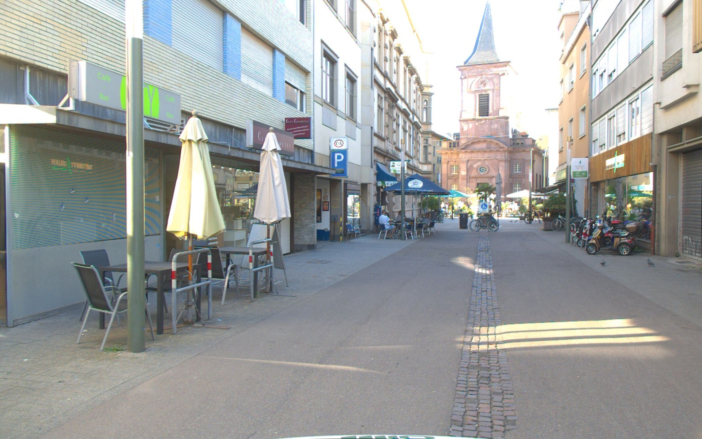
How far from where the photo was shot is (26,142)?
7.74 meters

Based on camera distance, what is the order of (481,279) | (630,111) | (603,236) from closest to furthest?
(481,279)
(603,236)
(630,111)

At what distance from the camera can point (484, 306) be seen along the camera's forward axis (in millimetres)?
9924

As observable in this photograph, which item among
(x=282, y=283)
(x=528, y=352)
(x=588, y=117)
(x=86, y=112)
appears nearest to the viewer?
(x=528, y=352)

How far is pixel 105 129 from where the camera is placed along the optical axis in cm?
811

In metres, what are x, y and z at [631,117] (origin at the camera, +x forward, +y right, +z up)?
(22.45, 10.44, 3.57)

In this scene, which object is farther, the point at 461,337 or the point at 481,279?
the point at 481,279

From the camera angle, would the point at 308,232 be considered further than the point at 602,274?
Yes

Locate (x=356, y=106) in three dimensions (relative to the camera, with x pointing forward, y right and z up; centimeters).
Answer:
(2838, -1, 503)

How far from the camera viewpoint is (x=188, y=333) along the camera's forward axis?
7.22m

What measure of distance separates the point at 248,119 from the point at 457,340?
9522 mm

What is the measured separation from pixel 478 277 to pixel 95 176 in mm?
8767

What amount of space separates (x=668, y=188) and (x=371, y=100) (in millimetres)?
15363

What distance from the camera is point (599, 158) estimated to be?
92.4 ft

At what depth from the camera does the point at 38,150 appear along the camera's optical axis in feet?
25.8

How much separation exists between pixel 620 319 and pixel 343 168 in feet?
51.7

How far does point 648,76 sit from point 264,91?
42.1 feet

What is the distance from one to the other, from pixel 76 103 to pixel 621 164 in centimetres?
2114

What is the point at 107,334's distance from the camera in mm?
7095

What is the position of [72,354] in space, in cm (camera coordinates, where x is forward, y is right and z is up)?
(626, -301, -140)

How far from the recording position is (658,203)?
741 inches

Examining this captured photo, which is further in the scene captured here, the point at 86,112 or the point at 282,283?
the point at 282,283

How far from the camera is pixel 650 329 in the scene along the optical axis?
775 cm
